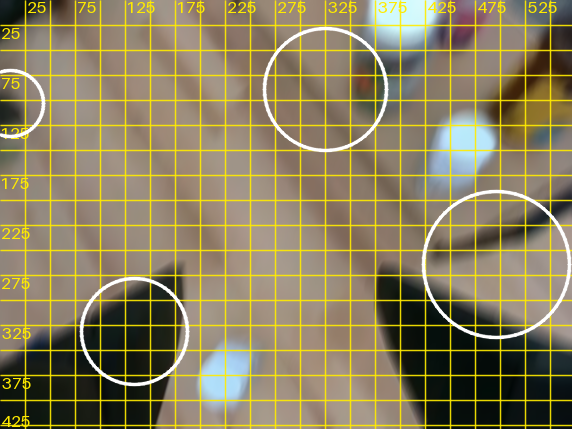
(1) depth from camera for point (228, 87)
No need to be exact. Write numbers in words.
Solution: Four hundred eighty-one millimetres.
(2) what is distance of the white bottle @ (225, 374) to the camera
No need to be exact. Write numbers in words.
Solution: Three hundred twenty-nine millimetres.
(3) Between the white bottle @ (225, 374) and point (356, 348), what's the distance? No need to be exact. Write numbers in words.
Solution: One hundred forty-six millimetres.
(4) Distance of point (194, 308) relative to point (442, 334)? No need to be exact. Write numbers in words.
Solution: Three hundred eighty-one millimetres.
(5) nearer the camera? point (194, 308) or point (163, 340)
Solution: Point (163, 340).
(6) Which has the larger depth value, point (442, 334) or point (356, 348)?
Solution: Point (356, 348).
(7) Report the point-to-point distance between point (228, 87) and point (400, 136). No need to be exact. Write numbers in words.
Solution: Two hundred eighteen millimetres.
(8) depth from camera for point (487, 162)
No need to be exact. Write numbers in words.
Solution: Three hundred eighty-seven millimetres.
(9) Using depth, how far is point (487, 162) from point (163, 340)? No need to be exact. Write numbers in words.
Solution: Three hundred eighty millimetres.
